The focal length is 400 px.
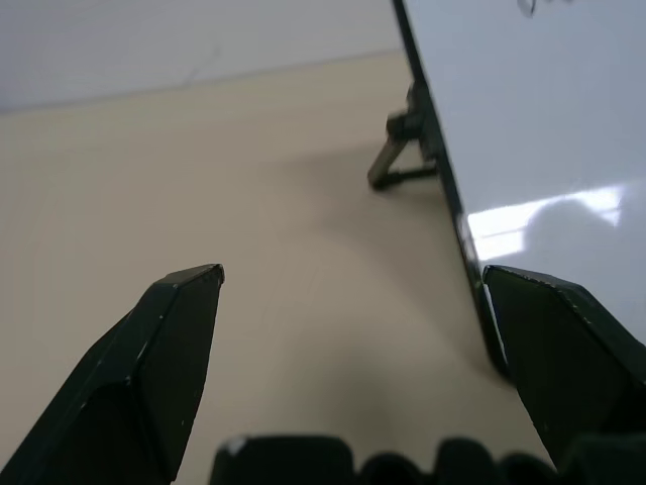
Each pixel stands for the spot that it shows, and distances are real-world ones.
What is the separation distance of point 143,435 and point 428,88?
158 mm

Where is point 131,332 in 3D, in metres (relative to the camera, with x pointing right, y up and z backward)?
(-0.032, -0.015, -0.066)

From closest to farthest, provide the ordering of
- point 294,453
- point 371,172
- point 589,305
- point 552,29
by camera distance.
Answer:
point 294,453 → point 589,305 → point 552,29 → point 371,172

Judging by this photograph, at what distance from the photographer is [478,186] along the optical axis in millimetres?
156

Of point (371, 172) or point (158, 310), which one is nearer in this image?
point (158, 310)

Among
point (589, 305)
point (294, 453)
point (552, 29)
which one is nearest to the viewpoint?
point (294, 453)

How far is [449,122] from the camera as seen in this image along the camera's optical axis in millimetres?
162

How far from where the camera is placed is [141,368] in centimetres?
6.1

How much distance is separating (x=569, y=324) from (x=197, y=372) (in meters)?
0.074

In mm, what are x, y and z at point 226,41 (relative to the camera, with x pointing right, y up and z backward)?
(-96, 201, -393)

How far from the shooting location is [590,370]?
0.220ft

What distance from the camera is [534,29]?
16.7cm

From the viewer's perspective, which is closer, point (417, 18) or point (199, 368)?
point (199, 368)

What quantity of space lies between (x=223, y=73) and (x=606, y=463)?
0.418 metres

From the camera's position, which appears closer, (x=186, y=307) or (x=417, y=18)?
(x=186, y=307)

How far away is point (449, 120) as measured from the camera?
0.162 m

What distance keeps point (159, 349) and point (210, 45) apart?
1.316ft

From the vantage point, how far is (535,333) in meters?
0.082

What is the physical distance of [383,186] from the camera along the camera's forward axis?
274 mm

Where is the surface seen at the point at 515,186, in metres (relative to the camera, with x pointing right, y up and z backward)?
(0.075, 0.023, -0.154)

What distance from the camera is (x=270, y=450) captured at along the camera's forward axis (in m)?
0.052

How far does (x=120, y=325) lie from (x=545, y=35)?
0.629ft

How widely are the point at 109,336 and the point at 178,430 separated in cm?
2.2
